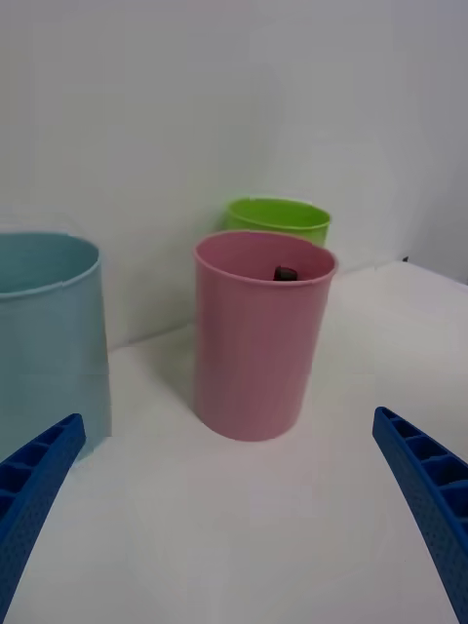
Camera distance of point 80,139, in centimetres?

46.3 centimetres.

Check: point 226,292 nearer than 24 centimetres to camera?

No.

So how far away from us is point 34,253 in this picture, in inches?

17.1 inches.

